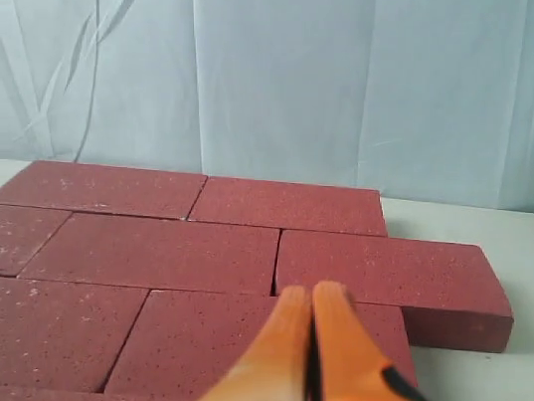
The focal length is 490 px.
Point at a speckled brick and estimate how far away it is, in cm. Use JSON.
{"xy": [95, 249], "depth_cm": 51.0}
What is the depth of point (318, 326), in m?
0.096
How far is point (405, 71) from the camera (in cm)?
68.3
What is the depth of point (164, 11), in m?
0.682
